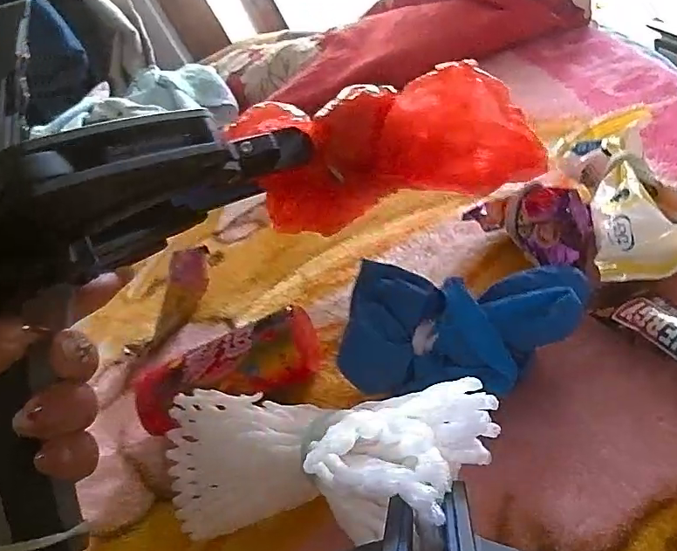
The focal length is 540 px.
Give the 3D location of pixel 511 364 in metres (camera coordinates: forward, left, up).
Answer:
(0.164, -0.055, -0.028)

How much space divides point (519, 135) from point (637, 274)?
0.073m

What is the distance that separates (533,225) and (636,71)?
0.228 meters

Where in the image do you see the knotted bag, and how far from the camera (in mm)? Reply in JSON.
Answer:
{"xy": [463, 332], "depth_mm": 173}

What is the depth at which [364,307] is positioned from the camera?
0.660ft

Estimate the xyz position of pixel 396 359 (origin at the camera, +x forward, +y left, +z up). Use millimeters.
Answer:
(192, -21, -30)

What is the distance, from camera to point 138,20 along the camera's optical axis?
1.131 metres

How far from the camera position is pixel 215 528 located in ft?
0.534

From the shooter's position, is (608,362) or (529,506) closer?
(529,506)

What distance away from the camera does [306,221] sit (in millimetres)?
252

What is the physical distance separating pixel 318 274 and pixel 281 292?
2.4 cm

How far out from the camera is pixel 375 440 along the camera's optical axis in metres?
0.127

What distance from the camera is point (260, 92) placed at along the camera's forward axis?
0.580 meters

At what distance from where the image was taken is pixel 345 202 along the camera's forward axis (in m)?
0.249

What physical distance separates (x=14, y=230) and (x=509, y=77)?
1.251ft

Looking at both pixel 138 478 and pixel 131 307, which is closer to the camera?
pixel 138 478

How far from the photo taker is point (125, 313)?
40.3 cm

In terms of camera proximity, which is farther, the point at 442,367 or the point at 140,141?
the point at 442,367

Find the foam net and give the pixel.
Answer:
(334, 454)
